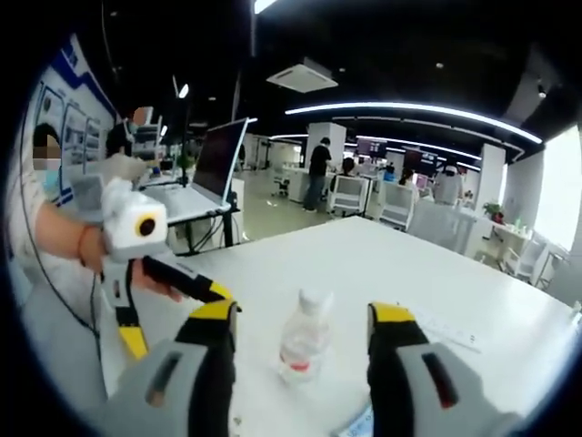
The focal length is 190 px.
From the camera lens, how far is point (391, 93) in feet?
9.364

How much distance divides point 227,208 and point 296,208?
3.345 meters

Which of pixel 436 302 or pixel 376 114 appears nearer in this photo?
pixel 436 302

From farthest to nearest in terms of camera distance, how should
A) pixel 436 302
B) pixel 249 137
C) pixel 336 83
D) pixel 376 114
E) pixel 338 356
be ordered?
1. pixel 249 137
2. pixel 376 114
3. pixel 336 83
4. pixel 436 302
5. pixel 338 356

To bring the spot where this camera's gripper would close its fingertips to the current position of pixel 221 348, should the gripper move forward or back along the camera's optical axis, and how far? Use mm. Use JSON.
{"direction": "back", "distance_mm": 69}

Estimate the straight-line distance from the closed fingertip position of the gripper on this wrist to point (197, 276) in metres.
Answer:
0.158

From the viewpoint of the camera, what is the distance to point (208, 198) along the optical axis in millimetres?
531

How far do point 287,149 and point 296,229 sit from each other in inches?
141.71

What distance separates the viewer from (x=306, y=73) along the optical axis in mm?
2328

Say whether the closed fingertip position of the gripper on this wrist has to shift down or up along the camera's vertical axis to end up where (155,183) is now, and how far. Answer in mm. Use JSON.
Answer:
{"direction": "up", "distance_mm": 331}

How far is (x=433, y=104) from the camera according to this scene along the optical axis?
98.10 inches

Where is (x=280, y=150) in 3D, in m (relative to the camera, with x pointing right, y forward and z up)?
(-0.585, 5.499, 2.141)

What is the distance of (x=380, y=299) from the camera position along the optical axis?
402 millimetres

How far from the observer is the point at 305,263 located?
1.782ft

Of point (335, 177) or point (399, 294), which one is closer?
point (399, 294)

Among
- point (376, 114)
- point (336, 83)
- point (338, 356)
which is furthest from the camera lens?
point (376, 114)

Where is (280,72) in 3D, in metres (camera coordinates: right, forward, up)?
(-0.311, 2.372, 2.399)

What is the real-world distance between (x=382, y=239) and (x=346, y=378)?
0.656 metres

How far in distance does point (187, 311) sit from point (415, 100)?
14.582ft

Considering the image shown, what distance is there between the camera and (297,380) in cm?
18.2

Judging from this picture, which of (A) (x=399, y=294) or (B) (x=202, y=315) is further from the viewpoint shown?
(A) (x=399, y=294)

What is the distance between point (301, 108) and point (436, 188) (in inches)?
160.34

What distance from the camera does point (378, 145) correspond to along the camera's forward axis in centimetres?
313.0

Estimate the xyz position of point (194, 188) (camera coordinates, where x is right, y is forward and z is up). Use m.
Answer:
(-0.414, 0.657, 0.130)

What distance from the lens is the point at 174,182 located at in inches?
45.59

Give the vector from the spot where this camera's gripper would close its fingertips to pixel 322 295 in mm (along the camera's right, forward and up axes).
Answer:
(9, 34, -12)

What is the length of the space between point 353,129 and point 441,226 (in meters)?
5.741
